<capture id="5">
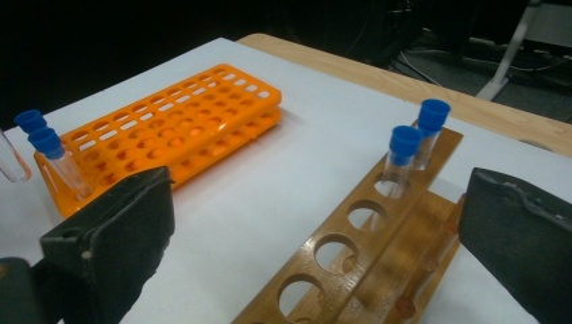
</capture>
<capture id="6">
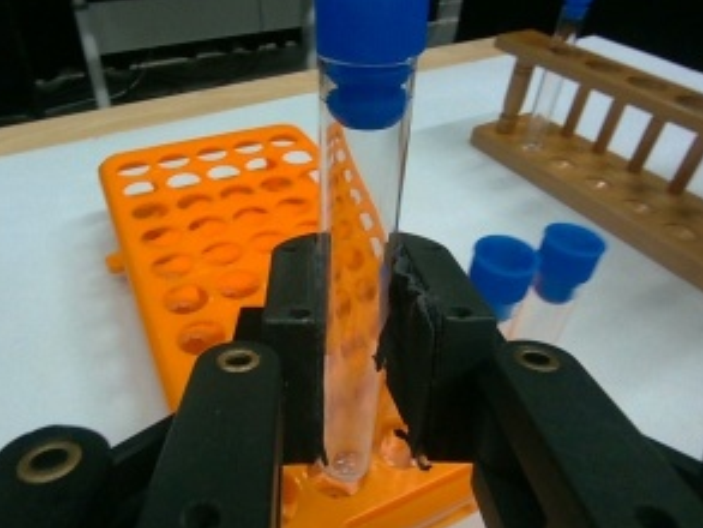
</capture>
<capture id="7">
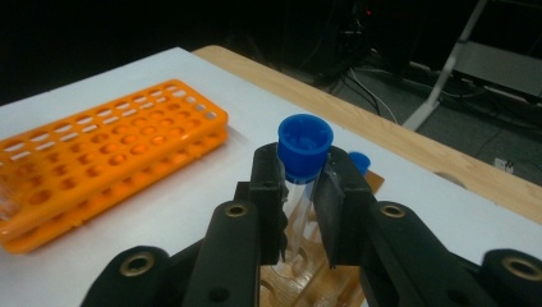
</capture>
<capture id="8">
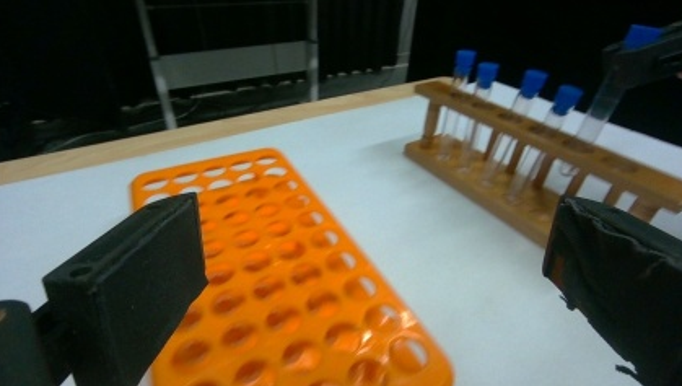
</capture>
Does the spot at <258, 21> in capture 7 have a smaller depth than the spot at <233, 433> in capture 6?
no
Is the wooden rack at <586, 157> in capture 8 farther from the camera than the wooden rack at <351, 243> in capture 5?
yes
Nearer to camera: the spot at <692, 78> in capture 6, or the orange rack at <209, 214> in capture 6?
the orange rack at <209, 214> in capture 6
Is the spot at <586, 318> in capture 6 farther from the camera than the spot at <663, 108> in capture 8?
no
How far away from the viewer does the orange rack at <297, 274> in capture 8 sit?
about 207 mm
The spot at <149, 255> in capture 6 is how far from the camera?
about 225 mm
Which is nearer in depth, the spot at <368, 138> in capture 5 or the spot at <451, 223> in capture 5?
the spot at <451, 223> in capture 5
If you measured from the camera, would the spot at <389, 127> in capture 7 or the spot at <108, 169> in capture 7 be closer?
the spot at <108, 169> in capture 7
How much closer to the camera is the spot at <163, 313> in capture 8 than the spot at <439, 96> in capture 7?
1583 mm
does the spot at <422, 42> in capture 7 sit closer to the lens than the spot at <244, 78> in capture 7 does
no
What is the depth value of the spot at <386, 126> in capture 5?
about 359 mm
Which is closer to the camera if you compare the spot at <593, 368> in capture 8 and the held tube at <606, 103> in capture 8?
the spot at <593, 368> in capture 8
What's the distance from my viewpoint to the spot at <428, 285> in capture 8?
about 264 mm
